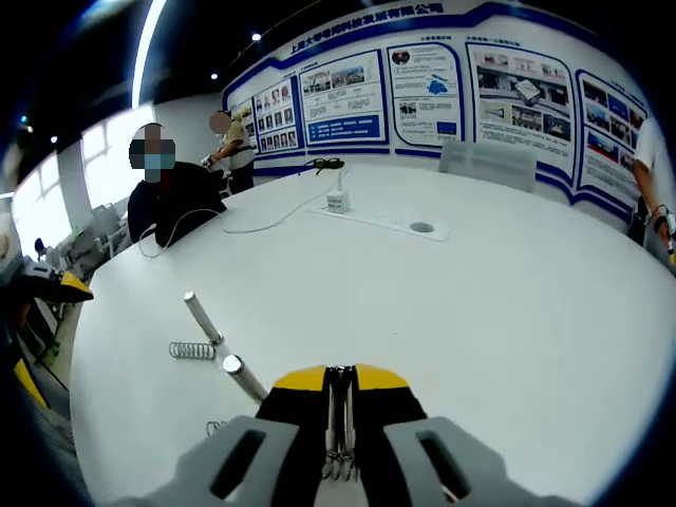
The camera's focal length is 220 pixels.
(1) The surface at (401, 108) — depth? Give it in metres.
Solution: 1.680
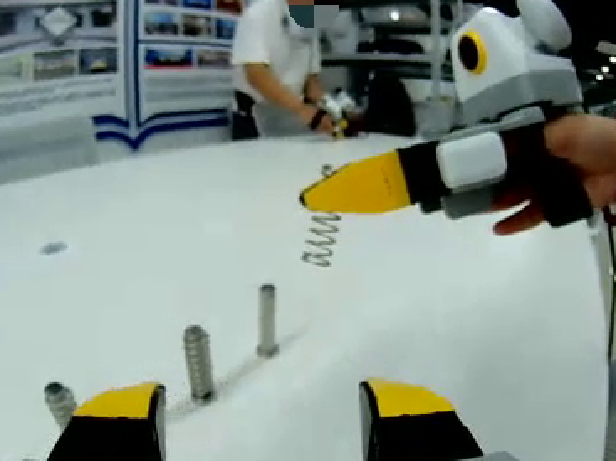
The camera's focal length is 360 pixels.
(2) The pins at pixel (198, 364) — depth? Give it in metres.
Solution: 0.199
